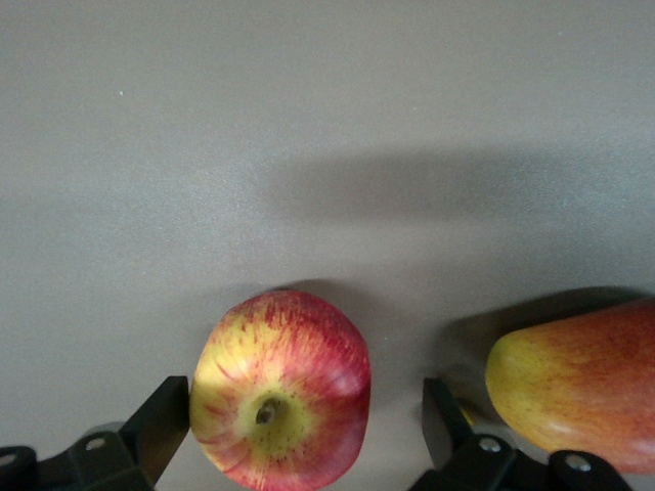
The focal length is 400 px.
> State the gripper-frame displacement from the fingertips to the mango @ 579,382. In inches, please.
Right: 4 inches, then up: 1 inch, then back: 1 inch
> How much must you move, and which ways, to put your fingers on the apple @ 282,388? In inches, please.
Left: 0 inches, then up: 1 inch, then back: 1 inch
